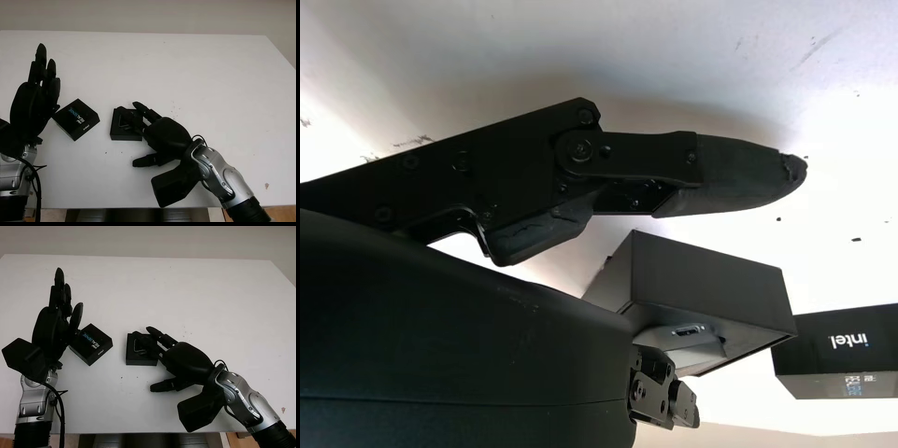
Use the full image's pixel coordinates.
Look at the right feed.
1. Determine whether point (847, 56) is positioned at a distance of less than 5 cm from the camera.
no
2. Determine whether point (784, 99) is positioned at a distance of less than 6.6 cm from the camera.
no
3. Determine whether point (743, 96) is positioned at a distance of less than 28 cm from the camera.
yes
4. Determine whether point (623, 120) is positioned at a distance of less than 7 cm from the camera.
no
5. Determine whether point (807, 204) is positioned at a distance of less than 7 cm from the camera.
no
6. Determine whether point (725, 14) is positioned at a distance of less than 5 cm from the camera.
no
